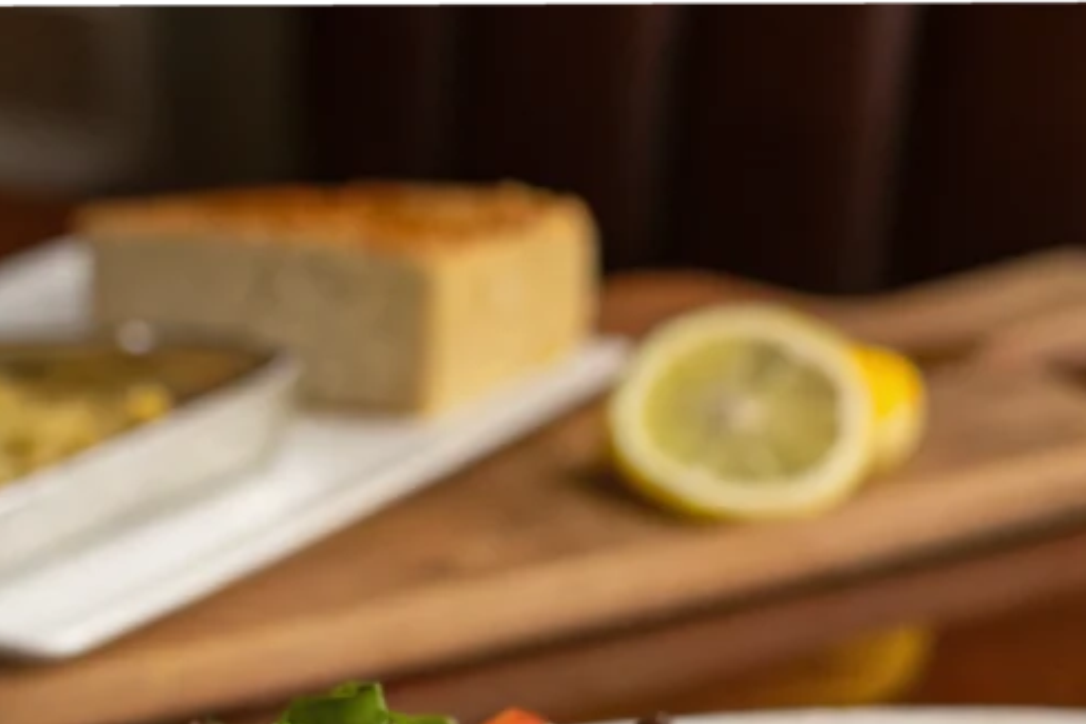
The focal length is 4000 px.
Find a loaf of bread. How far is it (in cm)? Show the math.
Location: (363, 280)
Edge pixels: (98, 263), (594, 298)
Size in the image = √((594 - 98)² + (298 - 263)²) = 497 px
Physical size ≈ 14.3 cm
Distance from the camera = focal length × physical size / size in the image = 4000 × 14.3 / 497 = 115.1 cm
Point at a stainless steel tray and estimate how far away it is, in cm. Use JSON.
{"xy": [34, 496], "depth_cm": 91.5}
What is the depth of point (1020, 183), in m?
1.385
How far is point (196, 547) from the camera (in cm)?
95.8
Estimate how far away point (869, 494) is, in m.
1.006
